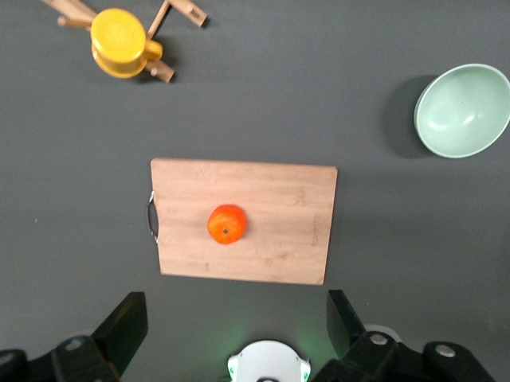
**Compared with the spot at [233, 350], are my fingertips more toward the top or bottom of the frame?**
Top

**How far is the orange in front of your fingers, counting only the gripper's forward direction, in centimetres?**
36.1 cm

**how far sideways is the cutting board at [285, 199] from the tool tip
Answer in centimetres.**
Right 6.1 cm

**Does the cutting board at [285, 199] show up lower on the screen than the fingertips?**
No

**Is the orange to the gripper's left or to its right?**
Left

